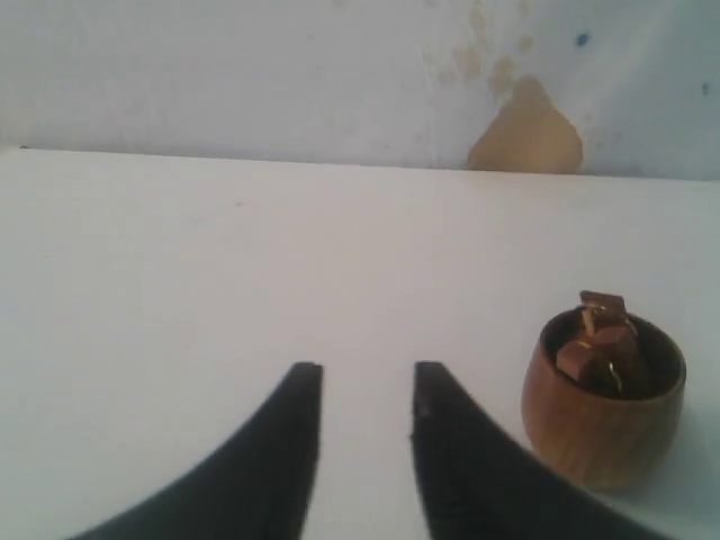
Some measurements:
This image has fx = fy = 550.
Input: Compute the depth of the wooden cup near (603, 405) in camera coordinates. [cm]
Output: 24.4
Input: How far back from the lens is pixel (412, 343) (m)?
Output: 0.385
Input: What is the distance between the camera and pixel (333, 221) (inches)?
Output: 20.9
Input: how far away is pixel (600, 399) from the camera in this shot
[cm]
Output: 24.3
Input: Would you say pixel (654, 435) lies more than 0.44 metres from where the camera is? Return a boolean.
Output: False
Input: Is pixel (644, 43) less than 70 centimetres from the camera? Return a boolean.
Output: True
